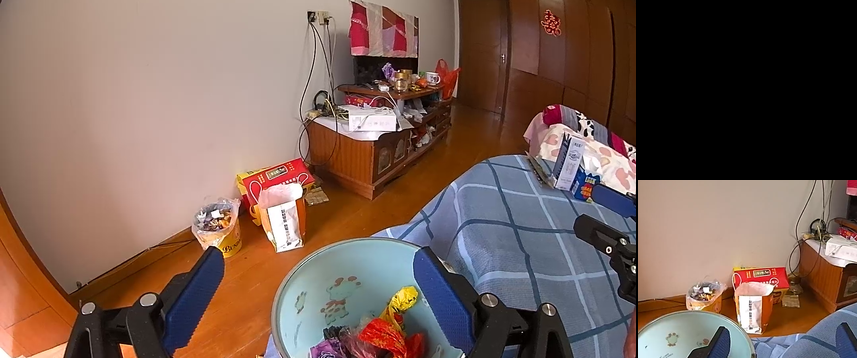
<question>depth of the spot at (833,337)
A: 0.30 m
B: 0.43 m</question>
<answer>A</answer>
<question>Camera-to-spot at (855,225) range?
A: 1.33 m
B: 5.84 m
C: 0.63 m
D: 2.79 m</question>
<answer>A</answer>
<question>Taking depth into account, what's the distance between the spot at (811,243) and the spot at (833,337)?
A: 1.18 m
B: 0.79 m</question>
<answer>A</answer>
